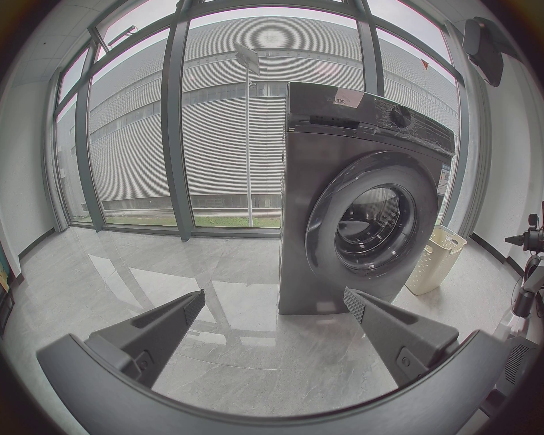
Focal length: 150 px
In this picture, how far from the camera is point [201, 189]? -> around 114cm
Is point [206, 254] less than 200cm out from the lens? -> yep
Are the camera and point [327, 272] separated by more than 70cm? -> nope
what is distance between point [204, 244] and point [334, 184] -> around 108cm
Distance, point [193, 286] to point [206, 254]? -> around 31cm
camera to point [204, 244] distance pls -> around 112cm
